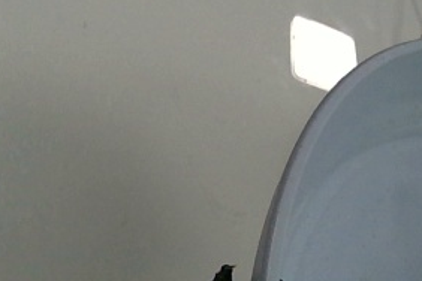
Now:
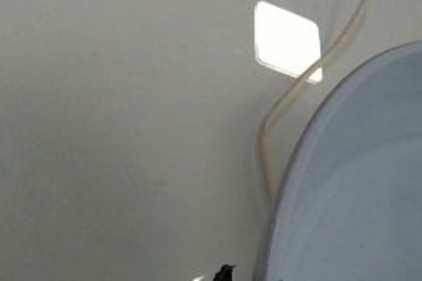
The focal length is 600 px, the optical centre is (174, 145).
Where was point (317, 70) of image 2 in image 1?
hidden
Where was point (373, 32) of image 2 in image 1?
out of view
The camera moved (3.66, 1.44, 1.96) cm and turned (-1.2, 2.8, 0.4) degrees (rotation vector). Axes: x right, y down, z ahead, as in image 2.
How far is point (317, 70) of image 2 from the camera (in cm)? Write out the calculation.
Same point in image 1: hidden, so can't triangulate
Depth by eye ≈ 56.9 cm
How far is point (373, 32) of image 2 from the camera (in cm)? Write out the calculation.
Same point in image 1: out of view, so can't triangulate
Depth by eye ≈ 64.7 cm
